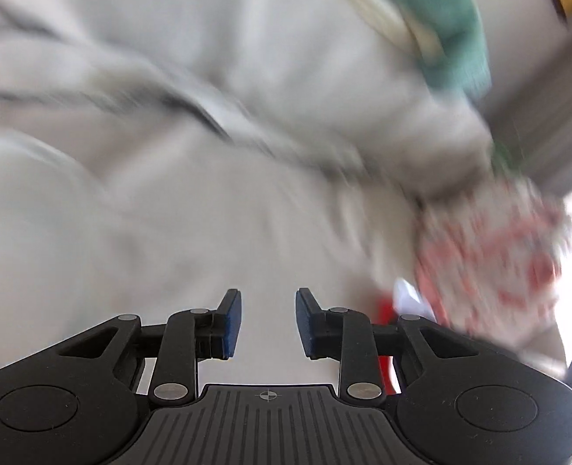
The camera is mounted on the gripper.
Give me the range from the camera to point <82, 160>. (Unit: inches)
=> 11.5 inches
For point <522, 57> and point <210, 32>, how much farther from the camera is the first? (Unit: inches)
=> 15.2 inches
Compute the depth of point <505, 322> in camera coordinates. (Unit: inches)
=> 21.8 inches
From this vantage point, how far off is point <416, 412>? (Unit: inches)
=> 2.1 inches
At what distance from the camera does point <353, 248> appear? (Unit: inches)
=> 19.5 inches
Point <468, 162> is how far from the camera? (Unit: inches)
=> 29.5 inches
